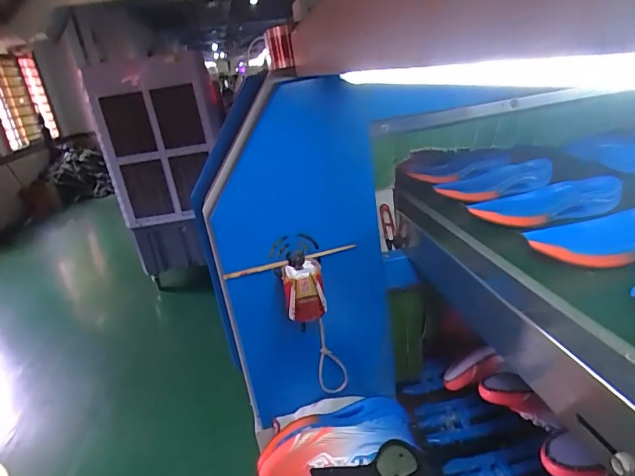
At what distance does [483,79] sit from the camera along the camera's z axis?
0.691 meters

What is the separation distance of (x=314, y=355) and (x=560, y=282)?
1.486 ft

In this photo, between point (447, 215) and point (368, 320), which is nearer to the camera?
point (447, 215)

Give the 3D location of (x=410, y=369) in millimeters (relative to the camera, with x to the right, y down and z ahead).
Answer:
(195, 277, 933)

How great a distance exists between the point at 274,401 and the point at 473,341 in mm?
433

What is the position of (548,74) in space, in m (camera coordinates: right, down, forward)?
(0.380, -0.269, 0.719)

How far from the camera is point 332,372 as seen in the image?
84.6cm

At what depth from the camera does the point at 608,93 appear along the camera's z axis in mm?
765

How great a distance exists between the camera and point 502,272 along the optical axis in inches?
21.83

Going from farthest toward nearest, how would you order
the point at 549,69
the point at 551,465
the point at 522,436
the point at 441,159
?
the point at 441,159
the point at 522,436
the point at 549,69
the point at 551,465

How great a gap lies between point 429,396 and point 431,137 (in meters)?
0.538

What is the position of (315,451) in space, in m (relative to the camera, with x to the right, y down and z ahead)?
(-0.003, 0.337, 0.703)

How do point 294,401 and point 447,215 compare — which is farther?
point 294,401

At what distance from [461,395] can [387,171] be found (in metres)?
0.481

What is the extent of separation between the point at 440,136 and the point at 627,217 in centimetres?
31.8

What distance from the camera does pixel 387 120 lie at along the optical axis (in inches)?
28.24

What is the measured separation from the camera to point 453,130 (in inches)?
30.19

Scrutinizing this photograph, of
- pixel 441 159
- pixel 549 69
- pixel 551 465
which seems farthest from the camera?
pixel 441 159

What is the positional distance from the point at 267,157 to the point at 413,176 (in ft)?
0.959

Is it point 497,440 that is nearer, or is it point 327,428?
point 327,428

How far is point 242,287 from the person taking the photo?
30.25 inches

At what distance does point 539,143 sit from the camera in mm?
805

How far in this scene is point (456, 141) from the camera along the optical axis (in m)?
0.771
